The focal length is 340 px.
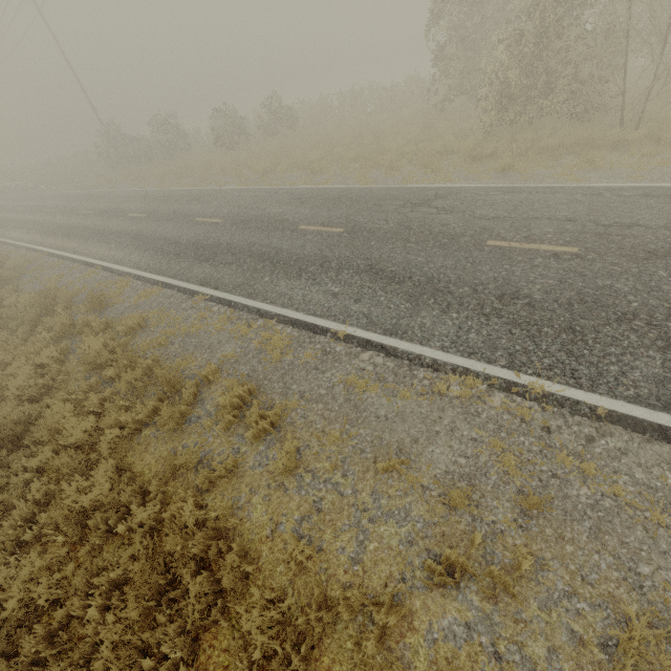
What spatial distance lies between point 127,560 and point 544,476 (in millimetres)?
5415

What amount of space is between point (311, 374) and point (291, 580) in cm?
319

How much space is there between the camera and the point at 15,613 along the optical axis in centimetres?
405

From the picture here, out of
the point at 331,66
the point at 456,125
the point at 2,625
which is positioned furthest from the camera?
the point at 331,66

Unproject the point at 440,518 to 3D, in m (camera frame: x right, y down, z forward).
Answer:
(1.28, 2.23, 4.09)

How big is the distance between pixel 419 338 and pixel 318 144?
17.5 metres

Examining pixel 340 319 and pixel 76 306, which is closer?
pixel 340 319

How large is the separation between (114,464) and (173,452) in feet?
2.92

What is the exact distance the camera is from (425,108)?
20.1 m

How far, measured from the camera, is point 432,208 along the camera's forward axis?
32.3ft

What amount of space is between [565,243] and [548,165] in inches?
220

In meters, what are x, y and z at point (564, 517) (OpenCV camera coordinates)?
(2.60, 2.07, 3.81)

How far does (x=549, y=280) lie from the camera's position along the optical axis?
6375 millimetres

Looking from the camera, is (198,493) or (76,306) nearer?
(198,493)

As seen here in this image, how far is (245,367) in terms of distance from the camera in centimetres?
693

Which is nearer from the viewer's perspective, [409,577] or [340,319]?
[409,577]

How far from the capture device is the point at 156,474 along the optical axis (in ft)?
18.3

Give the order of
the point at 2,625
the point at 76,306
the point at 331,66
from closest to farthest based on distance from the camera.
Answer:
the point at 2,625 → the point at 76,306 → the point at 331,66

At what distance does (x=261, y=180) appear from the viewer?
55.8 ft

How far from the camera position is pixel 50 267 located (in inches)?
571

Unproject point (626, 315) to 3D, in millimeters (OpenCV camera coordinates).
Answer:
(4675, -328, 5391)

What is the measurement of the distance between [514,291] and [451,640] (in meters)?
5.41

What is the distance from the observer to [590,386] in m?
4.72
